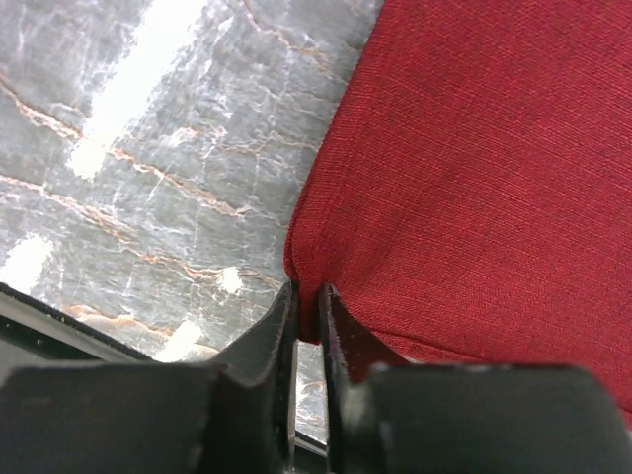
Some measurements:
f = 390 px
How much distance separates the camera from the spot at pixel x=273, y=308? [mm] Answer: 115
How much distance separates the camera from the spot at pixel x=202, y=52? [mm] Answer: 116
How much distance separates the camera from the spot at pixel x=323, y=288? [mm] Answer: 137
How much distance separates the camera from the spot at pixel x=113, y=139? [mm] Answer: 124
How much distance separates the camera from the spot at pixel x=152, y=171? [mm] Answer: 129
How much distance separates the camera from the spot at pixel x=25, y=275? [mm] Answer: 141
